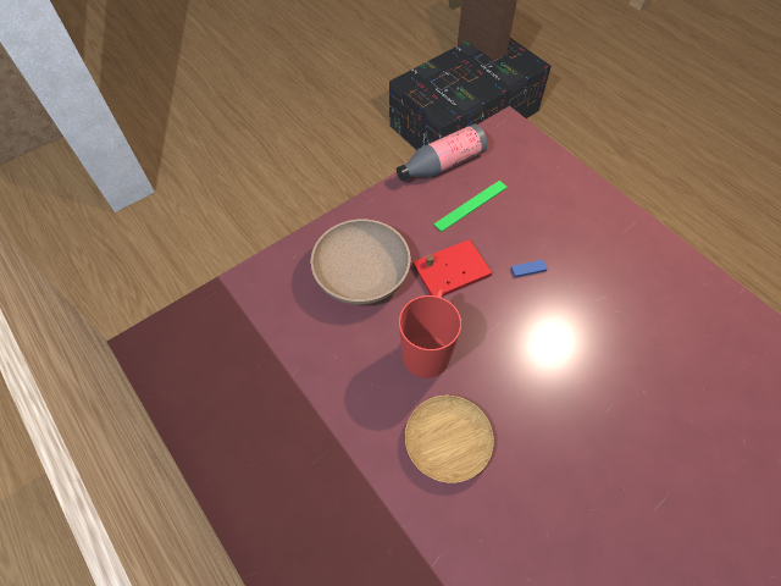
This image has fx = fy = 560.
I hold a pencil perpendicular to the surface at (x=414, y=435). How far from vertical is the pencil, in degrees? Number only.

31

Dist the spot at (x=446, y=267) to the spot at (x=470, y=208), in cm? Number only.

15.7

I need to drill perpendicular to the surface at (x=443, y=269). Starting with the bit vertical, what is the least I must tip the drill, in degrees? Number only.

0

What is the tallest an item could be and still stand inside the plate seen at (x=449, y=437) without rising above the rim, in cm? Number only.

1.6

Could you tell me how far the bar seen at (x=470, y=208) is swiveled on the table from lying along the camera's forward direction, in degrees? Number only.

52

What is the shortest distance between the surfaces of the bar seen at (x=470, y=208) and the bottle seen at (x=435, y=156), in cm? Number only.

7.2

